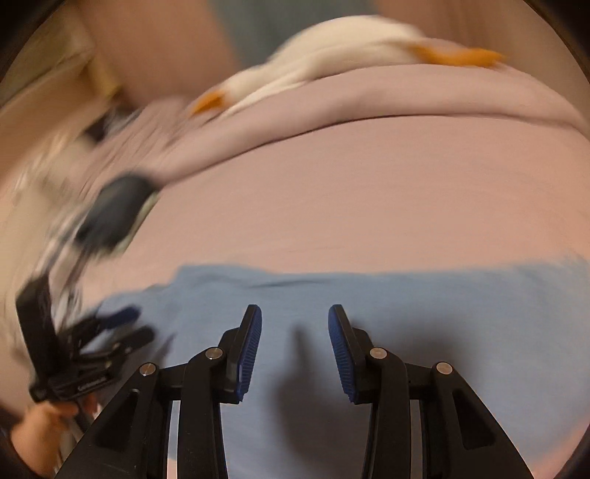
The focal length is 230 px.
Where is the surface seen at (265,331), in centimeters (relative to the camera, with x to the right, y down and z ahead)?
(-2.5, 6.6, 18.3)

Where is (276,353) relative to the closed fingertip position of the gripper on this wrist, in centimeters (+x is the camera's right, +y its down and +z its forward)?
(-1.6, 4.3, 3.9)

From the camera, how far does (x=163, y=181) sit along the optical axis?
0.521m

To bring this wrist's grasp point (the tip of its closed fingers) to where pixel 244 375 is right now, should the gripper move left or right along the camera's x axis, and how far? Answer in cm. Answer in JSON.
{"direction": "left", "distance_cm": 2.0}

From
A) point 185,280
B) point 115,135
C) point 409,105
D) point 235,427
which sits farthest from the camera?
point 115,135

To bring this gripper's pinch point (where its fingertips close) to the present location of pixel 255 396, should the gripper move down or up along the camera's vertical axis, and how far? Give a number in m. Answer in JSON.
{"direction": "down", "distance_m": 0.076}

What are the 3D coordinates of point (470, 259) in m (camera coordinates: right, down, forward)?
(0.148, 0.005, 0.151)

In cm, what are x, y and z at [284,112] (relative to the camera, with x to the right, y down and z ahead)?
(-1.9, -26.3, 37.0)

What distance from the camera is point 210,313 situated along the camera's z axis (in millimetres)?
215

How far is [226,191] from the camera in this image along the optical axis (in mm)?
368

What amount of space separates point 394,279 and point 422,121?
301mm

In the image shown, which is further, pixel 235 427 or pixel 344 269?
pixel 344 269

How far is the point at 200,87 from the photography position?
97.8cm

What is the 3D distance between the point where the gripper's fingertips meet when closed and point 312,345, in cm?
4.9

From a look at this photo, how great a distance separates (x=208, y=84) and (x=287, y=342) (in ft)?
4.560

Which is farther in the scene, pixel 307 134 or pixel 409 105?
pixel 307 134

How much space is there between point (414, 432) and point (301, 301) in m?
0.138

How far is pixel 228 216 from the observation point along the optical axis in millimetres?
319

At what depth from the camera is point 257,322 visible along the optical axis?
109 millimetres

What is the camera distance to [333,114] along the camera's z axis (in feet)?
1.140

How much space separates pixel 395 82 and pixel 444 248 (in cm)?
32.6

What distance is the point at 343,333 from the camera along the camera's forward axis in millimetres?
94

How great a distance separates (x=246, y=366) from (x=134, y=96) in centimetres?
174.5

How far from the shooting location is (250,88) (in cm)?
54.1

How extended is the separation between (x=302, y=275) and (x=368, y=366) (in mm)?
131

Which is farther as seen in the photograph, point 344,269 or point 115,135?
point 115,135

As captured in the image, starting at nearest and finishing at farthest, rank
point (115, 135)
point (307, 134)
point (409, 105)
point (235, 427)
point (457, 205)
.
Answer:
1. point (235, 427)
2. point (457, 205)
3. point (409, 105)
4. point (307, 134)
5. point (115, 135)
